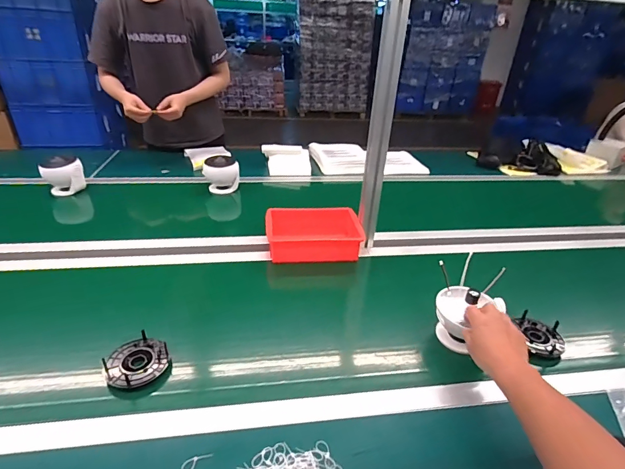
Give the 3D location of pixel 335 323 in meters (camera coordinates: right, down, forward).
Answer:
(0.071, 0.271, 1.128)

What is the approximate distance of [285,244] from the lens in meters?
0.925

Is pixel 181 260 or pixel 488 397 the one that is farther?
pixel 181 260

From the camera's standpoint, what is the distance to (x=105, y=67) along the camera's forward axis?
140.9 cm

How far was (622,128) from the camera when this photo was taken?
1.801 meters

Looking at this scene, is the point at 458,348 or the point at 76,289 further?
the point at 76,289

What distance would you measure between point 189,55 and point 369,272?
1073 millimetres

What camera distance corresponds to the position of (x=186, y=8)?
133.7cm

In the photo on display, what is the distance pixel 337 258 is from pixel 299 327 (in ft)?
1.023

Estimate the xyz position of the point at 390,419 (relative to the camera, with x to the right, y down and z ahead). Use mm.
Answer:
(124, 293, 586)

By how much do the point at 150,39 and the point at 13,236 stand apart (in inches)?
37.60

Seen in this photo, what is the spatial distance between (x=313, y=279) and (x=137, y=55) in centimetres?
109.3

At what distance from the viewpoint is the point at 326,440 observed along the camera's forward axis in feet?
1.778

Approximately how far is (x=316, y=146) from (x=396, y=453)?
4.169 ft

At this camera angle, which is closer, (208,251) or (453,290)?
(453,290)

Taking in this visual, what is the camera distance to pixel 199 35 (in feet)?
4.532

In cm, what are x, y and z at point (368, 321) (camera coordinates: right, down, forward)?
(16.7, 25.9, 110.0)

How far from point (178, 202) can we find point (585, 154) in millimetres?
1905

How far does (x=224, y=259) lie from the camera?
3.143ft

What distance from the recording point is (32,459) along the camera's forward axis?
485mm

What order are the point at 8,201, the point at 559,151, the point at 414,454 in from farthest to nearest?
the point at 559,151 > the point at 8,201 > the point at 414,454

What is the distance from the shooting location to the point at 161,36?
1334mm

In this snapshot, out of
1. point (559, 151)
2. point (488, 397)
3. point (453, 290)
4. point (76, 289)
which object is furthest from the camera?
point (559, 151)
